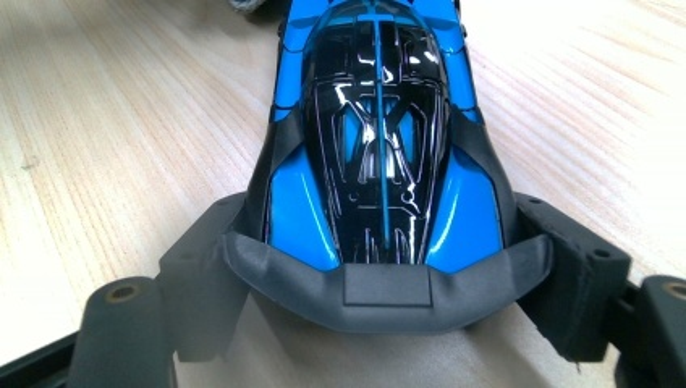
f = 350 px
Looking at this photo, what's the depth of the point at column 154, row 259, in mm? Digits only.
106

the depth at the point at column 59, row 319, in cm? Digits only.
9.7

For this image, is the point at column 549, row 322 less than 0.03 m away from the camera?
No.

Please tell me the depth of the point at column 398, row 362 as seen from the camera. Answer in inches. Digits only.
3.6

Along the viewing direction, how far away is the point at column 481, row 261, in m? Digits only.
0.066

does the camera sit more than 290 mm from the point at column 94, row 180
No.

